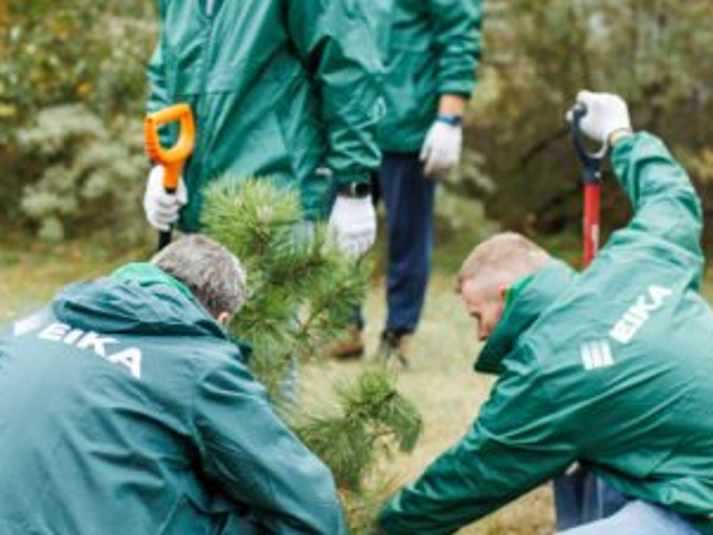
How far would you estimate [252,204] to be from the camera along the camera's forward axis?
3171 mm

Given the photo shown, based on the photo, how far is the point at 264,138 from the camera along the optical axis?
357 cm

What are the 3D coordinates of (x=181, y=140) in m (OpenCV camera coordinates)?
(-0.45, -0.33, 3.51)

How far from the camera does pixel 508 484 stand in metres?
3.10

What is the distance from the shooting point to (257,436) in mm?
2410

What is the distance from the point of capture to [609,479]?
3.18 metres

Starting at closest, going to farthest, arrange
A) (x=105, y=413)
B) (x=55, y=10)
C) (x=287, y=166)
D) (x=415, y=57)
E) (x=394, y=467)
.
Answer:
1. (x=105, y=413)
2. (x=287, y=166)
3. (x=394, y=467)
4. (x=415, y=57)
5. (x=55, y=10)

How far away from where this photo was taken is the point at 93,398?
228 cm

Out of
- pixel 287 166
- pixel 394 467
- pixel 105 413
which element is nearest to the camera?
pixel 105 413

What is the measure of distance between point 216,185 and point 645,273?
40.1 inches

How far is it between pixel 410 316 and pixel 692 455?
280cm

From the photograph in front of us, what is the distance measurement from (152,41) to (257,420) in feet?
20.5

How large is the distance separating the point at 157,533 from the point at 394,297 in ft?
11.6

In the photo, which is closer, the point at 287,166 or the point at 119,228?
the point at 287,166

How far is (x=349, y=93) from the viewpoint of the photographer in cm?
362

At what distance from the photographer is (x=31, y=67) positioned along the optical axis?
800cm

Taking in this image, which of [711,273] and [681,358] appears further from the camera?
[711,273]

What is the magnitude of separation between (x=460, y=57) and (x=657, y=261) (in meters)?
2.49

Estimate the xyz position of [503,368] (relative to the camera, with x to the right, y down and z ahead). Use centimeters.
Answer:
(34, 23, 320)

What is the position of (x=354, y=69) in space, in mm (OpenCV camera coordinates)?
(-8, -520, 3608)

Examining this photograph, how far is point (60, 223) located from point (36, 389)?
6485 millimetres

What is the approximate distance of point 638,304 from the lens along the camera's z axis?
10.1ft

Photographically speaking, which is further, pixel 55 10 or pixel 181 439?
pixel 55 10
